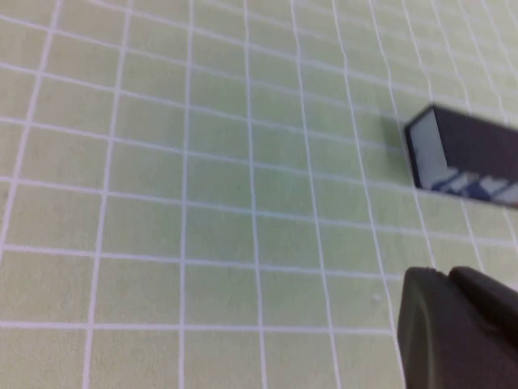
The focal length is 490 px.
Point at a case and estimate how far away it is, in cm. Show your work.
Position in the image: (469, 155)
Edges: (455, 195), (471, 116)
Span in the image = √((471 − 455)² + (195 − 116)²) = 81 px
Physical span ≈ 6.7 cm
Distance from the camera = focal length × physical span / span in the image = 490 × 6.7 / 81 = 40.5 cm
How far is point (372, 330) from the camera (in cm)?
30.4
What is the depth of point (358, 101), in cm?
40.5
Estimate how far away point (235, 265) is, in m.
0.29
